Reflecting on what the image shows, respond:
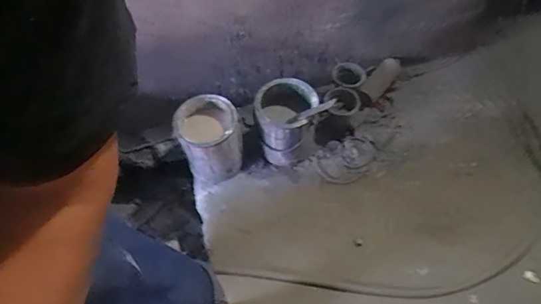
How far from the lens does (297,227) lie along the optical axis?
127.3cm

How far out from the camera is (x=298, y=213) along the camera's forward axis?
1.291 meters

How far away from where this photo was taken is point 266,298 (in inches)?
50.96

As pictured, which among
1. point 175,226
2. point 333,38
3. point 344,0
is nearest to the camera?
point 344,0

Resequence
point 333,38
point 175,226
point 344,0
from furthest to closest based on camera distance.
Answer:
point 175,226 → point 333,38 → point 344,0

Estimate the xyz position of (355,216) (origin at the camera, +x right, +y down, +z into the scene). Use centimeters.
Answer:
(26.1, 20.0, 132.6)

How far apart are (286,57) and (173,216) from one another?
689mm

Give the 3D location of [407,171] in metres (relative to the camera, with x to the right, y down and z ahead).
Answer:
(0.438, 0.063, 1.372)

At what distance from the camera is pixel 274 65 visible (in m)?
1.372

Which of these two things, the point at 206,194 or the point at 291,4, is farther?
the point at 206,194

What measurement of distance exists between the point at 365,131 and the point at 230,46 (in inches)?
21.58

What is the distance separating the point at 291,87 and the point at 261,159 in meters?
0.246

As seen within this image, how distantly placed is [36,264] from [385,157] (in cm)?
122.4

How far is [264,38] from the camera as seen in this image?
1.237 meters

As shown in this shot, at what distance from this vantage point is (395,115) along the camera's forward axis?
4.661 ft

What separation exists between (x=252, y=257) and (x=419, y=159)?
615 millimetres

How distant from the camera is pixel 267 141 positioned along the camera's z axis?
126.1cm

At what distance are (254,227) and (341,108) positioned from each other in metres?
0.446

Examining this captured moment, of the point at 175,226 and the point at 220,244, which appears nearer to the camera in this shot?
the point at 220,244

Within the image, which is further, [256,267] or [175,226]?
[175,226]

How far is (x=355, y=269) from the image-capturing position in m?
1.235

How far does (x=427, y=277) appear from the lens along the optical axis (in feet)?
3.832

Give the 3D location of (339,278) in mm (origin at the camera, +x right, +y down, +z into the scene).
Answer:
(194, 354, 1203)
